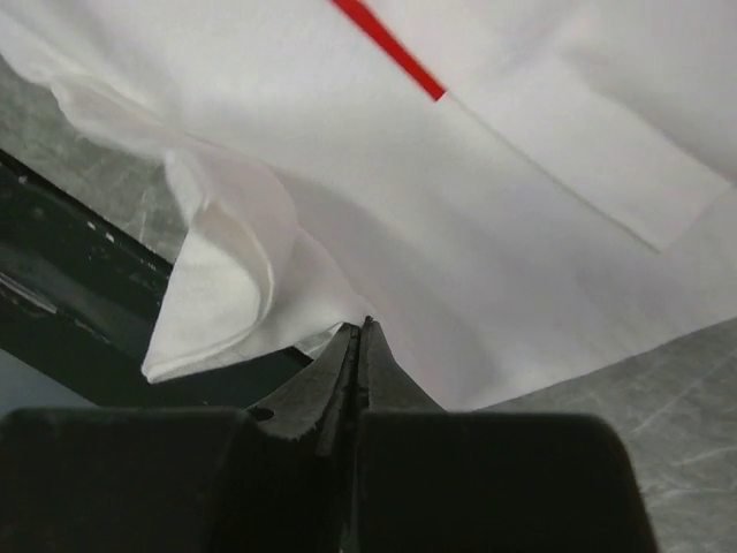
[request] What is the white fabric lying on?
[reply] The white fabric is lying on a grey mottled surface.
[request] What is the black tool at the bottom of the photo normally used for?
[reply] Gripping and picking things up
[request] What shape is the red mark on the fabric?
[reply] A straight, narrow strip
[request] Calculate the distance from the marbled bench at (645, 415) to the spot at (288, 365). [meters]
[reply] 0.199 metres
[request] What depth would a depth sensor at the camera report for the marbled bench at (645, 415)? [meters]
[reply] 0.243 metres
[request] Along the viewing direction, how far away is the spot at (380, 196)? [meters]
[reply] 0.213 metres
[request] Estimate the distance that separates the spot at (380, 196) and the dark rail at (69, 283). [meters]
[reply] 0.187 metres
